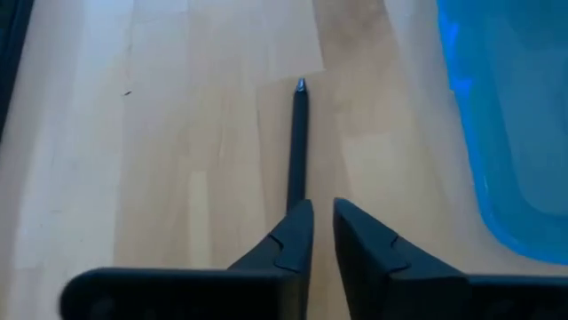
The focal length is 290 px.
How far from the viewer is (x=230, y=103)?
7.31 inches

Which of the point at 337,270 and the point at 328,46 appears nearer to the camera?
the point at 337,270

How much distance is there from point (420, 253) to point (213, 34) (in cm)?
20.0

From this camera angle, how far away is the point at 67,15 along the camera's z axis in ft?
0.775

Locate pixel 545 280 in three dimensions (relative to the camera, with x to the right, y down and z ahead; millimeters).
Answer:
(31, 14, 34)

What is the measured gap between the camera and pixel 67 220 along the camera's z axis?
17.7 cm

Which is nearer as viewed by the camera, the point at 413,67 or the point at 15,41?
the point at 413,67

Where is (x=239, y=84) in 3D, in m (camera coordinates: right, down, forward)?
(-0.031, -0.051, 0.189)

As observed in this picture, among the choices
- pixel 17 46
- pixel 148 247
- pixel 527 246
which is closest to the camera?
pixel 527 246

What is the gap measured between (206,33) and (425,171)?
0.571ft

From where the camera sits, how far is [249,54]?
19.5cm

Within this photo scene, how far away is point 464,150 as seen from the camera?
0.152 meters

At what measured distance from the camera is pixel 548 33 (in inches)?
6.49

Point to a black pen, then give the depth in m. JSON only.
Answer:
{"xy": [297, 143], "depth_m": 0.167}

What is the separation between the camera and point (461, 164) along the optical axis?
150mm

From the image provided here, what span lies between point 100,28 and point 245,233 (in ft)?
0.669

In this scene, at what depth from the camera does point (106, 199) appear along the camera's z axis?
177 mm

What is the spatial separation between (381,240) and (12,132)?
263 millimetres
